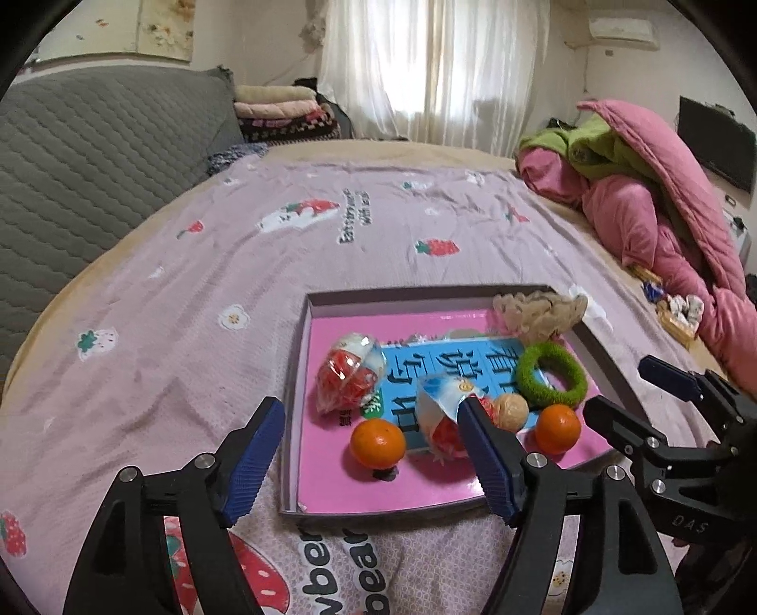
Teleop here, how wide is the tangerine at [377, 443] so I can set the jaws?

About 3.8 centimeters, judging by the image.

